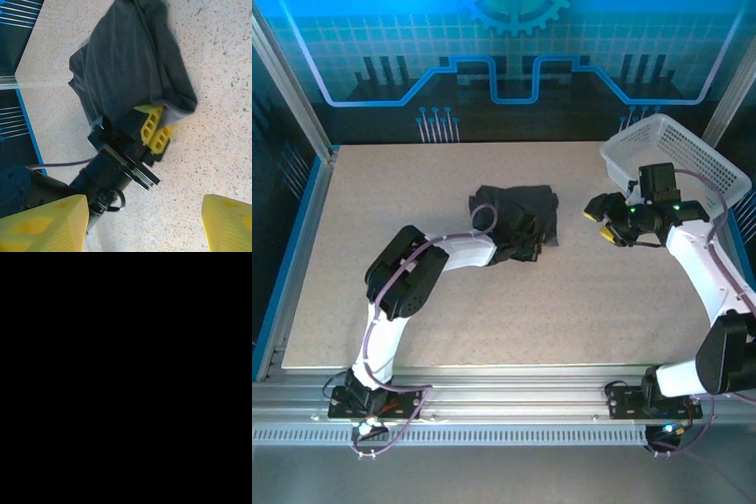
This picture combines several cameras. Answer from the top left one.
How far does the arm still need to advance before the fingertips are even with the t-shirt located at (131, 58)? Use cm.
Close to 24.5 centimeters.
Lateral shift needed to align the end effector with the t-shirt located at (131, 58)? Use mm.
Estimate: 18 millimeters left.
